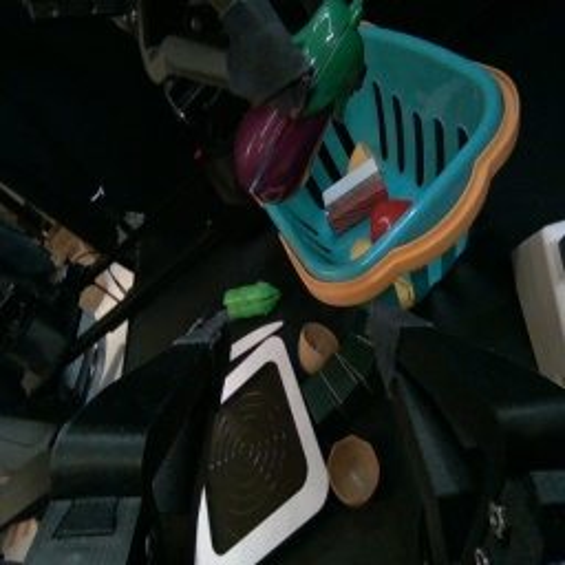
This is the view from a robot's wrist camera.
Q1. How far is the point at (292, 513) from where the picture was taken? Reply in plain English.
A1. The range from the camera to the point at (292, 513) is 34.5cm.

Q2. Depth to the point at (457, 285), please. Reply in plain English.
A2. The point at (457, 285) is at a depth of 37.5cm.

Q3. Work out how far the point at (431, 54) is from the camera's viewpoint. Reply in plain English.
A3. The depth of the point at (431, 54) is 36.0cm.

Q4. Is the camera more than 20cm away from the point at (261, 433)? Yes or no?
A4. yes

